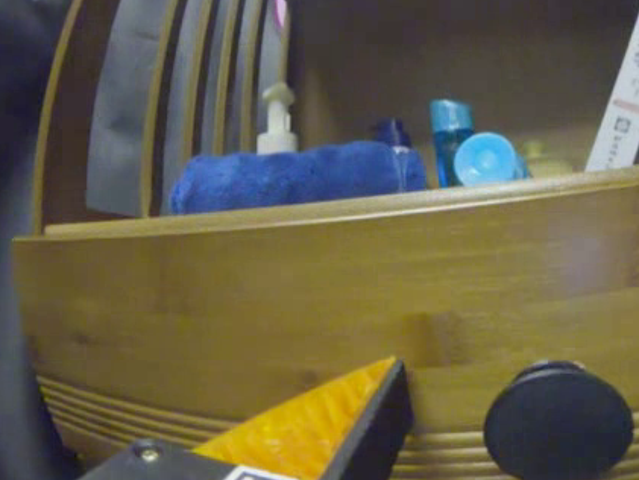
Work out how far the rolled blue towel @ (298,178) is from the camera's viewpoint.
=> approximately 31.7 cm
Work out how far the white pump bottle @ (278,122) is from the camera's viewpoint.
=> approximately 51.9 cm
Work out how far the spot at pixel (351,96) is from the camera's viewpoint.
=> approximately 58.8 cm
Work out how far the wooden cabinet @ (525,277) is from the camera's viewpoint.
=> approximately 14.6 cm
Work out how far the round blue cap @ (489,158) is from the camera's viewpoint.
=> approximately 22.2 cm
